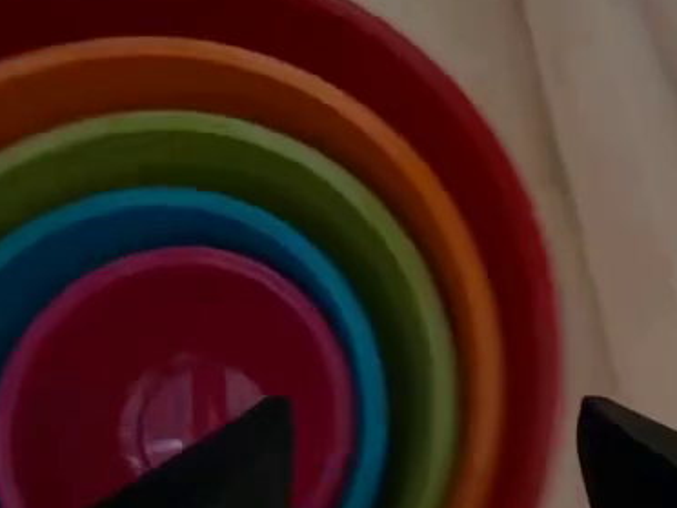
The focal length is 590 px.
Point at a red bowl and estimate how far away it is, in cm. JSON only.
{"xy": [182, 334], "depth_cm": 22.0}
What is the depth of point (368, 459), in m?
0.178
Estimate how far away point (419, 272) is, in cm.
18.2
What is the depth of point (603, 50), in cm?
31.7
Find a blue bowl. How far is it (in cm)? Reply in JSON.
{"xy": [122, 223], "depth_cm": 20.6}
